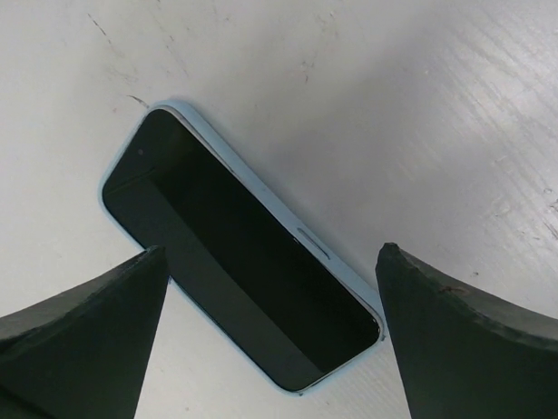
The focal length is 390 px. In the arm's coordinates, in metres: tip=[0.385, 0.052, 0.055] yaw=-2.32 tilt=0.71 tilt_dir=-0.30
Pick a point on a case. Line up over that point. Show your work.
Case: pixel (311, 239)
Where the gripper would land: (304, 221)
Gap right in the image ≈ 0.003 m
Gap up in the image ≈ -0.008 m
Image right, in the arm's axes = (cos(yaw), sin(yaw)) = (cos(-2.32), sin(-2.32)) = (-0.681, -0.732)
Image up, in the arm's axes = (-sin(yaw), cos(yaw)) = (0.732, -0.681)
Move = gap right × image right + gap up × image up = 0.003 × (-0.681, -0.732) + (-0.008) × (0.732, -0.681) = (-0.008, 0.003) m
New position = tip + move = (0.385, 0.052) + (-0.008, 0.003) = (0.377, 0.055) m
Length of the move = √((-0.008)² + 0.003²) = 0.009 m
Lined up already (within 0.02 m)? 0.009 < 0.02, so yes
